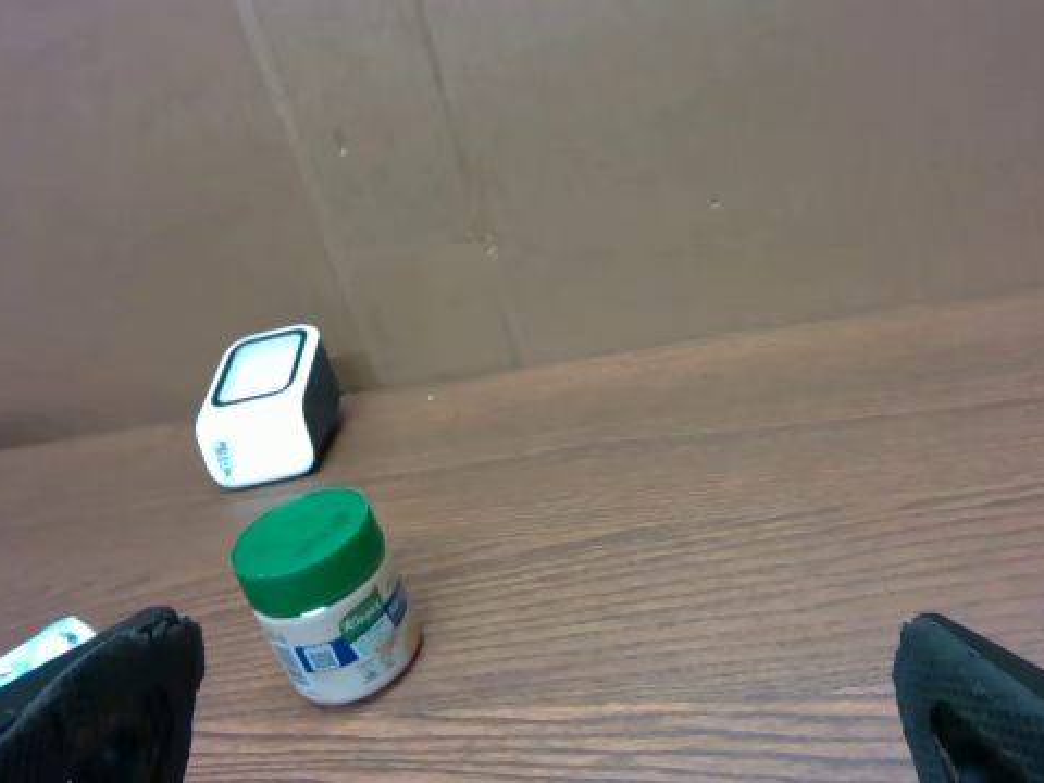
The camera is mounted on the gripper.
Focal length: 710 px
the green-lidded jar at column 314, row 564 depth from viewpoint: 30 centimetres
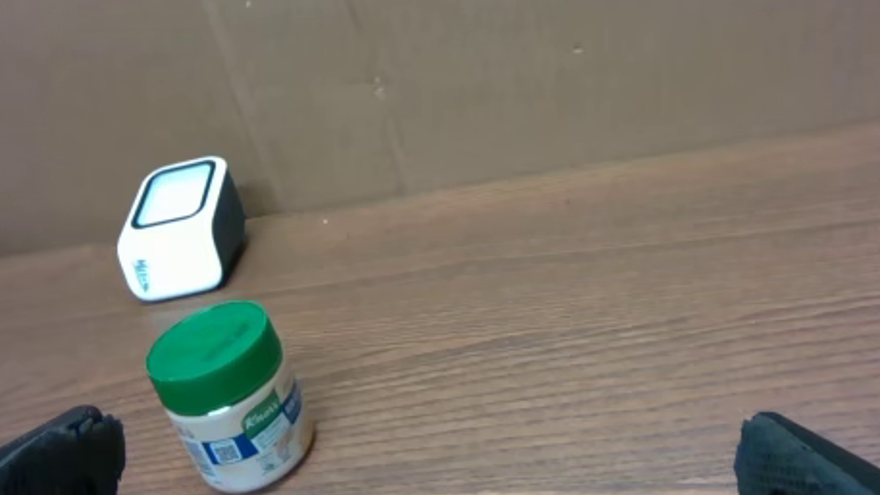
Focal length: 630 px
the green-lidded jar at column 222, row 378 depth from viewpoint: 30 centimetres
